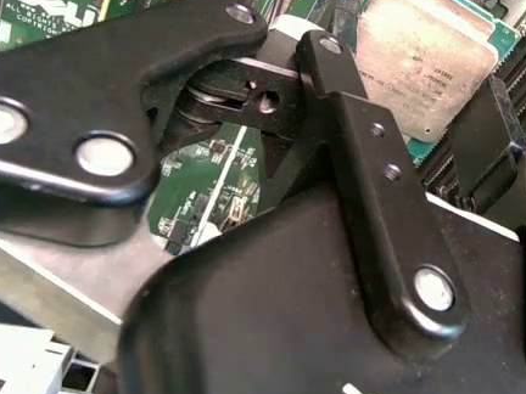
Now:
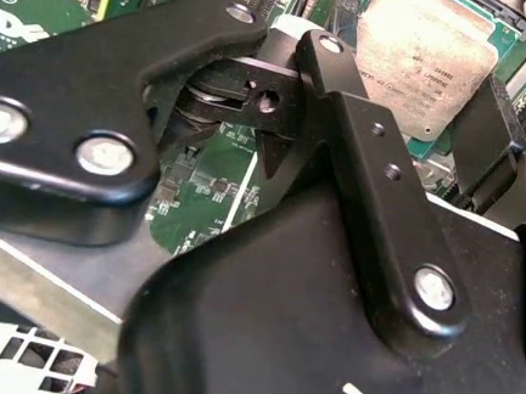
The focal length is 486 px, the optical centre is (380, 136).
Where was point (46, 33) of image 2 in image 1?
[62, 2]
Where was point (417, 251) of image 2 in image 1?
on the gripper
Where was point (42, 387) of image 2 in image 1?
[53, 339]
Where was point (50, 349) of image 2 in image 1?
hidden
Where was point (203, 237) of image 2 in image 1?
[203, 198]
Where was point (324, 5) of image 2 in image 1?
out of view
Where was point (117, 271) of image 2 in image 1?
on the gripper
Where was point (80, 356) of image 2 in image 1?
hidden
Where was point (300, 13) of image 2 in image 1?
out of view
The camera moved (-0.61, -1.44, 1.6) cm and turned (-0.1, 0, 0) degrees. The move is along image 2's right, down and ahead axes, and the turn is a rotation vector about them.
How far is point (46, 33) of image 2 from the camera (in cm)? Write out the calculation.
In image 1: (62, 2)
Lens distortion: too large to triangulate
Estimated depth ≈ 14.4 cm
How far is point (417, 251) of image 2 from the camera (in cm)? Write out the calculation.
In image 1: it moves with the camera, so can't triangulate
Estimated depth ≈ 7.0 cm
